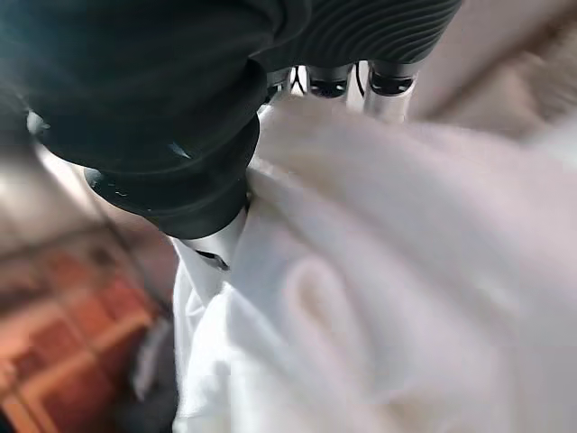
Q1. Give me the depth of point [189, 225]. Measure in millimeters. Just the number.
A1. 68

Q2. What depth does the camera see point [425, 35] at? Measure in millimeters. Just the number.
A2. 71

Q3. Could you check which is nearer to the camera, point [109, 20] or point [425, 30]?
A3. point [109, 20]

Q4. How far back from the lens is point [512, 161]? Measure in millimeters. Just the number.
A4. 94

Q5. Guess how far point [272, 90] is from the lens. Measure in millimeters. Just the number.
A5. 126

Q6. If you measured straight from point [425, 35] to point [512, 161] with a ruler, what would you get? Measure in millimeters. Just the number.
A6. 53

